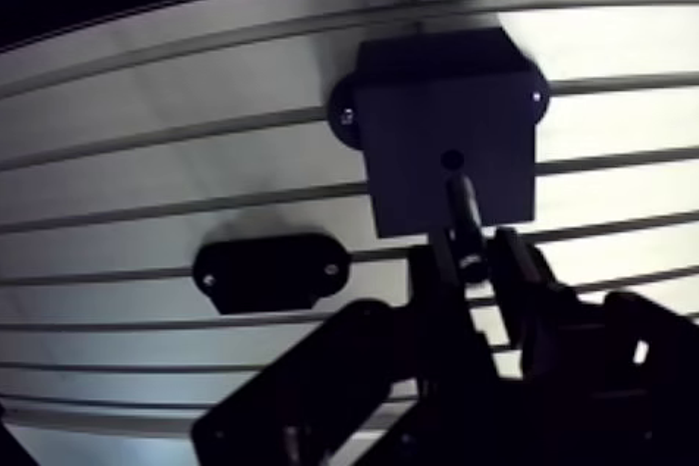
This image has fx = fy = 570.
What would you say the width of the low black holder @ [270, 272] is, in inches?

1.8 inches

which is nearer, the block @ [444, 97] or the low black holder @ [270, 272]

The block, I think.

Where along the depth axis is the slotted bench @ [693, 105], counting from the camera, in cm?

Somewhere near 29.4 centimeters.

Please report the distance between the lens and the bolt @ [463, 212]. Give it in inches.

That's 7.4 inches.

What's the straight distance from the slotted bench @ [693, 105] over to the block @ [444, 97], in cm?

approx 17.8 centimeters

